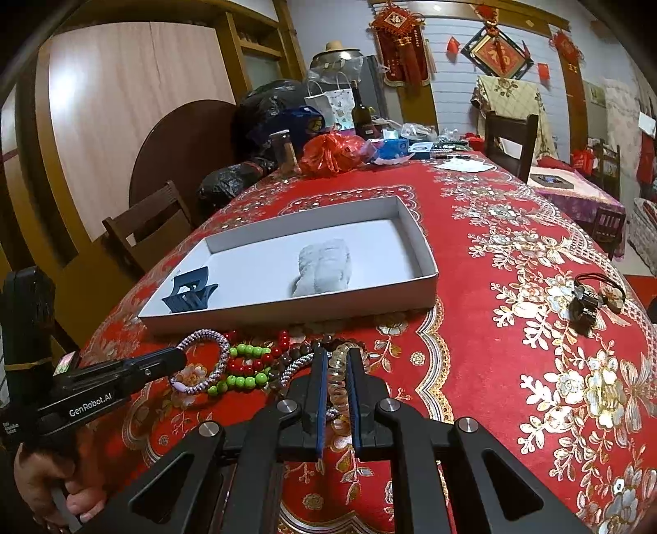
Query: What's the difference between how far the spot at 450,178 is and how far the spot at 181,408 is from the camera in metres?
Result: Approx. 0.307 m.
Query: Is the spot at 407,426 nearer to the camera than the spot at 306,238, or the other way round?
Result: The spot at 407,426.
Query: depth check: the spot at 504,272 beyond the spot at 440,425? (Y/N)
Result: Y.
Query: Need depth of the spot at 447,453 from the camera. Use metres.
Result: Approx. 0.062 m.
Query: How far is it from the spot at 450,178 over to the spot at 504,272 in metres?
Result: Approx. 0.367 m.
